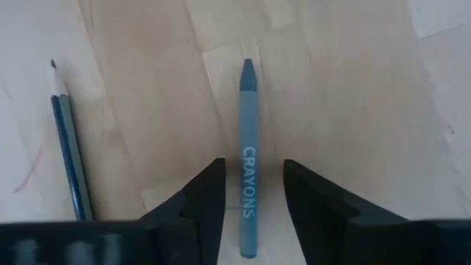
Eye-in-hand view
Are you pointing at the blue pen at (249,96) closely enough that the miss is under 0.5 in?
no

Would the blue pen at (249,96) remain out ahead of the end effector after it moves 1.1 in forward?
no

